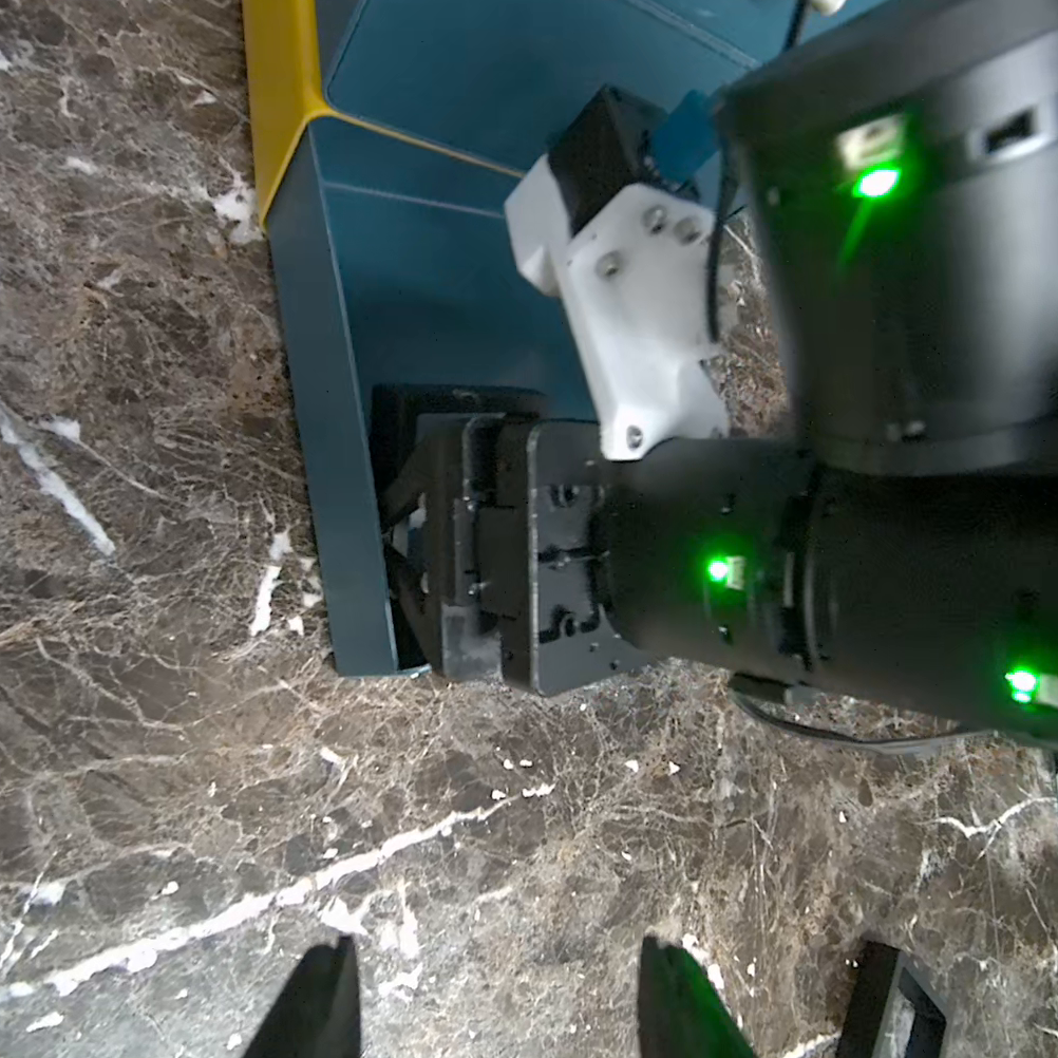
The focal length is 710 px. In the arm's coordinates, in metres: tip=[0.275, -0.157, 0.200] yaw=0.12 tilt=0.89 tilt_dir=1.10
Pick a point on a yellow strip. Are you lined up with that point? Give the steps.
Yellow strip: at (283, 59)
Going straight down, the gripper lands at: (203, 844)
Offset right in the picture ≈ -0.011 m (measured parallel to the ground, though from here the point appears right of the landing spot)
Offset up in the picture ≈ 0.247 m
Picture right, in the arm's axes = (cos(yaw), sin(yaw)) = (cos(0.12), sin(0.12)) = (0.993, 0.120)
Picture up, in the arm's axes = (-sin(yaw), cos(yaw)) = (-0.120, 0.993)
Move = offset right · picture right + offset up · picture up = -0.011 · (0.993, 0.120) + 0.247 · (-0.120, 0.993) = (-0.041, 0.244) m
Target = tip + move = (0.275, -0.157) + (-0.041, 0.244) = (0.234, 0.087) m
Distance to move = √((-0.041)² + 0.244²) = 0.247 m
Lined up (within 0.02 m)? 0.247 ≥ 0.02, so no
